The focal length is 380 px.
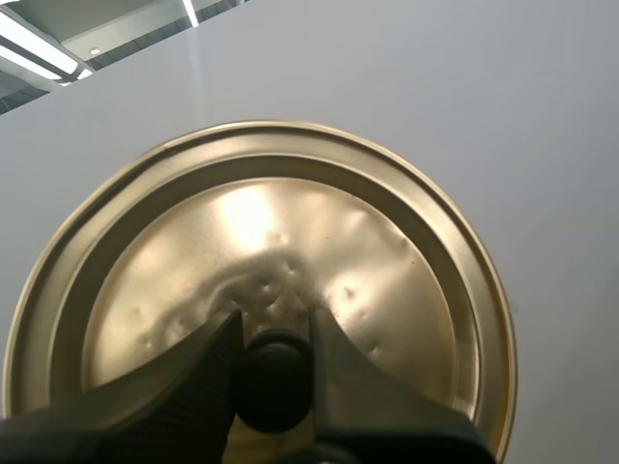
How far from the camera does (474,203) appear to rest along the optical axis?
0.38 m

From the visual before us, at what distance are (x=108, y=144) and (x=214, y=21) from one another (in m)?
0.17

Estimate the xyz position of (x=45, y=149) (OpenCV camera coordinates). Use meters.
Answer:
(-0.269, -0.080, 0.371)

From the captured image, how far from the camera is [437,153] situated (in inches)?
14.24

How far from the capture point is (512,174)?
1.242 feet

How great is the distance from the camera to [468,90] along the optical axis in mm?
365

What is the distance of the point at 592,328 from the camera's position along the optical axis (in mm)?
428

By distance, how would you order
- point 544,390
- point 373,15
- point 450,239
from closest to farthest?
point 450,239 < point 373,15 < point 544,390

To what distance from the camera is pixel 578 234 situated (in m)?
0.41

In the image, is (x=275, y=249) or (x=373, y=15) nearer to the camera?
(x=275, y=249)

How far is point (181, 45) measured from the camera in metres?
0.40

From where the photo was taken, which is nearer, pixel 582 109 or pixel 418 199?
pixel 418 199

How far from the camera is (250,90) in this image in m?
0.37

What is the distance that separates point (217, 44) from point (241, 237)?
1.100 feet

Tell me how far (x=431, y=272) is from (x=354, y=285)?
3.0 cm

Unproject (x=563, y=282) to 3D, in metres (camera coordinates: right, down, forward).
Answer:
(0.273, 0.059, 0.412)

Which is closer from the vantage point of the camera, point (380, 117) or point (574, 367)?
point (380, 117)

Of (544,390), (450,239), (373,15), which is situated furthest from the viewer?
(544,390)

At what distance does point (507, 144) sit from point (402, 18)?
160 millimetres

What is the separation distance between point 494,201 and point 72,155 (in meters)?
0.43

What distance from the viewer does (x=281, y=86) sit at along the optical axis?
36.8 cm

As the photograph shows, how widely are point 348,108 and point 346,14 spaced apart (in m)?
0.09

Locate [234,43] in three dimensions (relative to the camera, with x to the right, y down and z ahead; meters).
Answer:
(-0.087, -0.198, 0.396)
